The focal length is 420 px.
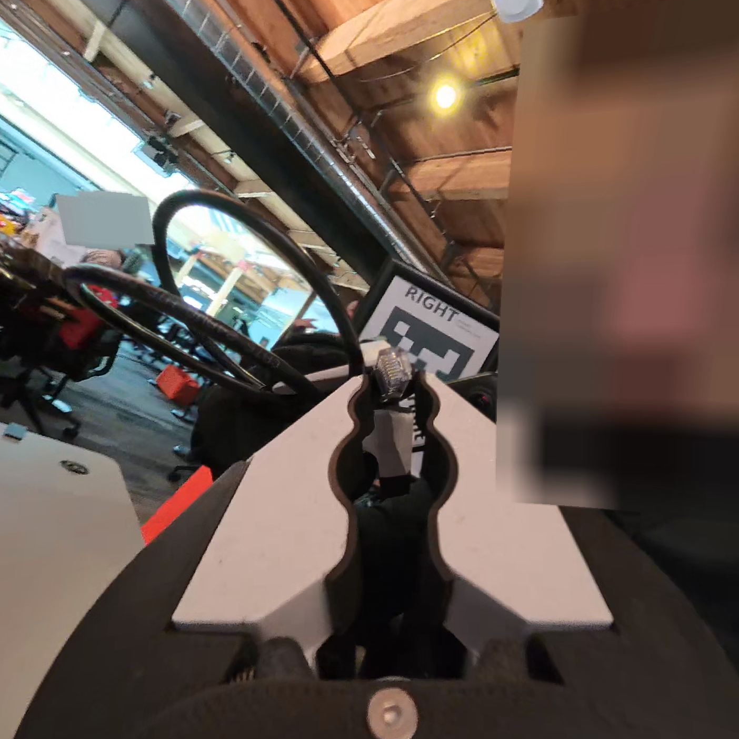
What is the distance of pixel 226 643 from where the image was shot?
0.057 metres

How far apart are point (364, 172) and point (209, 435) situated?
4.914 m

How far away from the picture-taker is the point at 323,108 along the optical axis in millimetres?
4333

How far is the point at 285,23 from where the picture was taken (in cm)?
383.9

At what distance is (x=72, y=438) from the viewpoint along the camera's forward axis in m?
2.467

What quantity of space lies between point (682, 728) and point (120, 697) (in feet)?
0.230

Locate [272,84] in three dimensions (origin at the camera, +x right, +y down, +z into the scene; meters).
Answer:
(-0.722, -2.122, 3.636)

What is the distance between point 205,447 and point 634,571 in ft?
0.834

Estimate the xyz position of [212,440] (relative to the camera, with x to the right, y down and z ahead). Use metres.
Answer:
(-0.088, 0.043, 0.241)

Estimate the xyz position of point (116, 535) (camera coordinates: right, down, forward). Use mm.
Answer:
(-287, 194, 479)

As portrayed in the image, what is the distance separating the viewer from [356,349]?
0.167m

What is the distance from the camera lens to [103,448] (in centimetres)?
257.6

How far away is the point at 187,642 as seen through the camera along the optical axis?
0.057m

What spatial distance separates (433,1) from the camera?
8.695ft

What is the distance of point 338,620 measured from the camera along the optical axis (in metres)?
0.068
